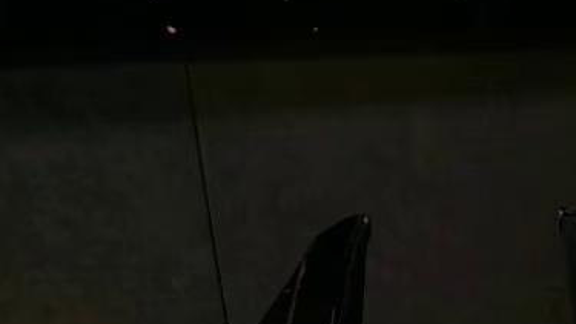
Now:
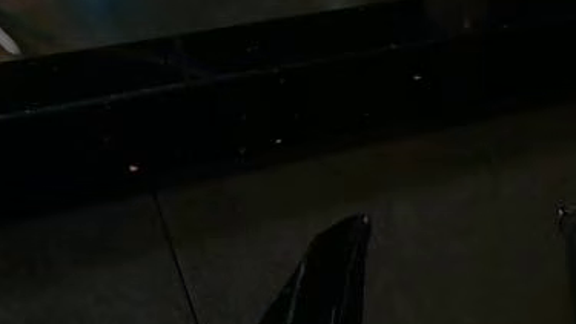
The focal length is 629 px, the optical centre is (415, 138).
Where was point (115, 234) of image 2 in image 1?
[143, 95]
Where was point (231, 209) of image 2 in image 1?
[256, 92]
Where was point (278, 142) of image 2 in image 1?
[315, 31]
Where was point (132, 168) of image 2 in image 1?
[170, 29]
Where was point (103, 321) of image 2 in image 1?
[119, 179]
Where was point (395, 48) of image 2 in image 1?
out of view
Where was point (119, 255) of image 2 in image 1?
[143, 117]
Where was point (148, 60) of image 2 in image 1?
out of view
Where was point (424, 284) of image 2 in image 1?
[427, 201]
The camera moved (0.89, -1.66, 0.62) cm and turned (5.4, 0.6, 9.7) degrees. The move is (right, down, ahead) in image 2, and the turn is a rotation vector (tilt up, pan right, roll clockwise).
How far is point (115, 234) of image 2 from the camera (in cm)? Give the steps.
Same point in image 1: (143, 95)
Lens distortion: small
With the camera's turn undone = (143, 95) rotated by (-5.4, -0.6, -9.7) degrees = (136, 201)
Shift in y = 201 - 234 = -33 px
Pixels from centre = 201 - 138 = 63 px
Depth = (focal length · move down - pixels from centre · move ahead) / shift = (629 · (-1.66) - 63 · 0.62) / (-33) = (-1044.14 - 39.06) / (-33) = -1083.2 / (-33) = 32.8 cm
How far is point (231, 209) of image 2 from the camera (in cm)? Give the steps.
Same point in image 1: (256, 92)
Lens distortion: small
With the camera's turn undone = (256, 92) rotated by (-5.4, -0.6, -9.7) degrees = (249, 179)
Shift in y = 179 - 209 = -30 px
Pixels from centre = 179 - 138 = 41 px
Depth = (focal length · move down - pixels from centre · move ahead) / shift = (629 · (-1.66) - 41 · 0.62) / (-30) = (-1044.14 - 25.42) / (-30) = -1069.56 / (-30) = 35.7 cm
